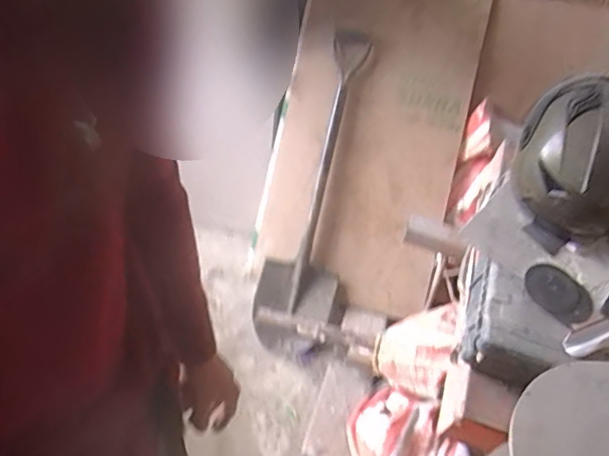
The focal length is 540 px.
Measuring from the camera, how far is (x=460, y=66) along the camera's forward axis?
1403mm

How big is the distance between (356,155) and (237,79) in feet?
1.521

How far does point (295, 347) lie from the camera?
58.28 inches

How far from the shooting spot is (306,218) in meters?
1.567

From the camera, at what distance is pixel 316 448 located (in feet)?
4.084

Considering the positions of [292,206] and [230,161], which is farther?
[230,161]

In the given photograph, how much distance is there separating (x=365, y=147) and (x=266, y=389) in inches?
27.76

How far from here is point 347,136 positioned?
1.541 metres

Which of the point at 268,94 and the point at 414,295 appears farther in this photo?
the point at 268,94

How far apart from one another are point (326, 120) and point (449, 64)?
359mm

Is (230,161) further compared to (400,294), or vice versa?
(230,161)

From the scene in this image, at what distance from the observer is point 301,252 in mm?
1566

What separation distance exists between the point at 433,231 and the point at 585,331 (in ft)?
1.468

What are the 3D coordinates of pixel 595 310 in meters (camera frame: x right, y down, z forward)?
(0.493, 0.140, 0.918)

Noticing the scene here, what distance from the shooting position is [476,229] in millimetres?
1003

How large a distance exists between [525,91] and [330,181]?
0.558 meters

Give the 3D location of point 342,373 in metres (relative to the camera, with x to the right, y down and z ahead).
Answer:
(0.095, 0.366, 1.377)

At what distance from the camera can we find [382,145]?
151.1cm

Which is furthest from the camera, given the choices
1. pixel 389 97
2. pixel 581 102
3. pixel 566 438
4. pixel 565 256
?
pixel 389 97

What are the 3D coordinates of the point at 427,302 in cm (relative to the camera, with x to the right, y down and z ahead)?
(33.3, 20.2, 147.3)

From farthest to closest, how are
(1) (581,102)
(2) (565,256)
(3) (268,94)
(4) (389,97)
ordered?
(3) (268,94) → (4) (389,97) → (2) (565,256) → (1) (581,102)

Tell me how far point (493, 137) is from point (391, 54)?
350 millimetres

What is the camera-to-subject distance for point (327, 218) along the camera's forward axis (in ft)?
5.104
